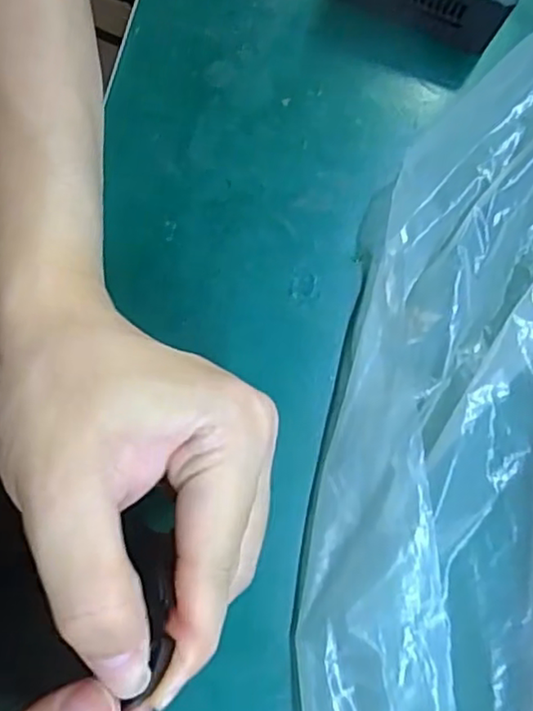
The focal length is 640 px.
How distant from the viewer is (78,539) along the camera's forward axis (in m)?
0.153

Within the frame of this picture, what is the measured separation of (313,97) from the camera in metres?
0.299

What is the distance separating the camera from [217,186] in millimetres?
285

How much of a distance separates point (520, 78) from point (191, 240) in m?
0.164

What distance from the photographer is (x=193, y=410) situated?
17.3 centimetres

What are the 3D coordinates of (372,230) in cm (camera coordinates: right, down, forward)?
(4.5, -5.6, 28.7)

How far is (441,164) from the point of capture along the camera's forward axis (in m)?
0.292

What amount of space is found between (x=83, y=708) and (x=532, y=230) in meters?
0.253

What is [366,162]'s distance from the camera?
29.4 centimetres

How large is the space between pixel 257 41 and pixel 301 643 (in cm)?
26.4

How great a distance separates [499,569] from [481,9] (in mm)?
237

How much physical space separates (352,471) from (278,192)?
0.408 feet

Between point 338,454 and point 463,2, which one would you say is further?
point 463,2

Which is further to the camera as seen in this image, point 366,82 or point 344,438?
point 366,82

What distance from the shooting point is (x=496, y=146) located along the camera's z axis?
0.289 meters

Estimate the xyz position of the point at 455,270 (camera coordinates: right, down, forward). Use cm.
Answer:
(7.6, -3.6, 27.3)

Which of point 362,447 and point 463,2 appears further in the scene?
point 463,2

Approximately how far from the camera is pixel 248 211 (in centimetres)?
28.3

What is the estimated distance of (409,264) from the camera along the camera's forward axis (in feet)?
0.920

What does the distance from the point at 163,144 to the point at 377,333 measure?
0.127 metres

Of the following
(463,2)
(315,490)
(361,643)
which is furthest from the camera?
(463,2)

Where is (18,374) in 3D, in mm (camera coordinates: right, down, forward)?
(-70, 5, 173)

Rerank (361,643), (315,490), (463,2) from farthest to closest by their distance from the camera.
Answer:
(463,2) → (315,490) → (361,643)
